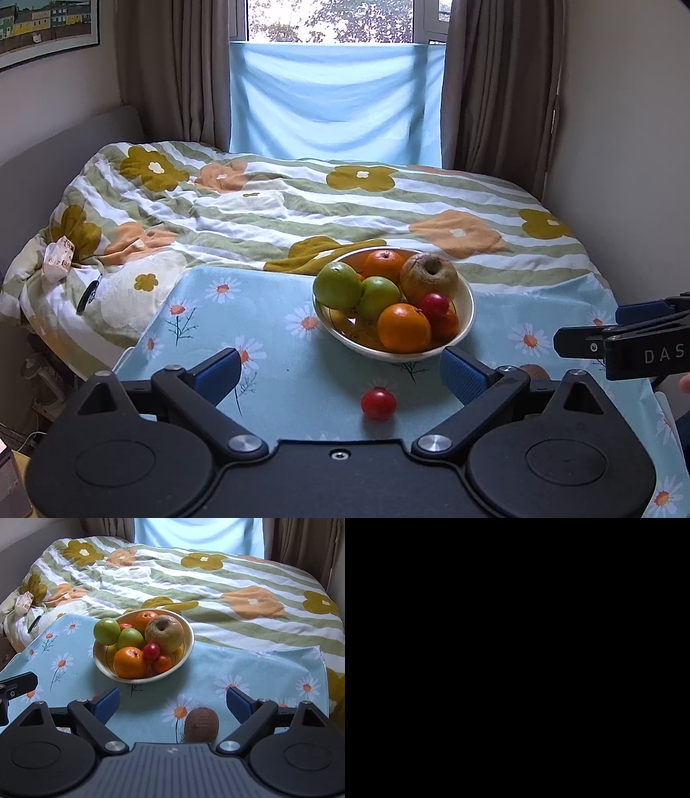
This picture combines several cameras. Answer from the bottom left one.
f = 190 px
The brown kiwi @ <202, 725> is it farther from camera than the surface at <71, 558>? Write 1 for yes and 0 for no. 0
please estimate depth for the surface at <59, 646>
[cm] 43.1
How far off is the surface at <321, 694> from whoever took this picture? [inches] 10.9
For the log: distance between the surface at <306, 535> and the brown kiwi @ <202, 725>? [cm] 140.3
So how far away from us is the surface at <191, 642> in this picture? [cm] 35.6
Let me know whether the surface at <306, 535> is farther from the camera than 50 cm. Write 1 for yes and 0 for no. 1
